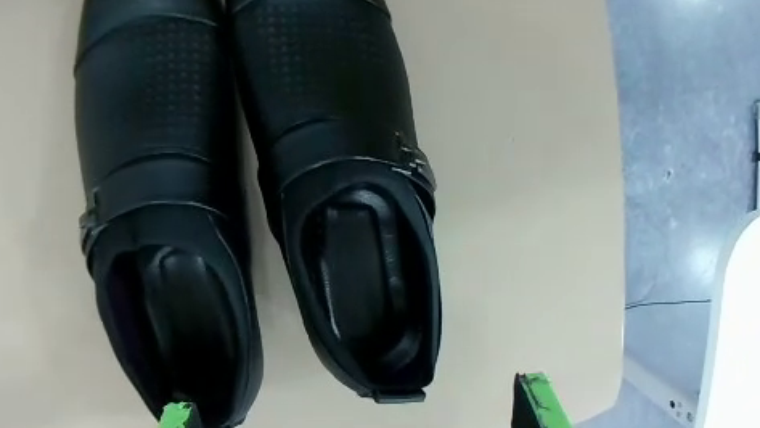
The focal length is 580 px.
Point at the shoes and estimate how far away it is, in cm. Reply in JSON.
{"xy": [328, 127], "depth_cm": 24.6}
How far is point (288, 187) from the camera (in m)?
0.24
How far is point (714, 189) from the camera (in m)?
1.42
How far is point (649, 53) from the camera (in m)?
1.31
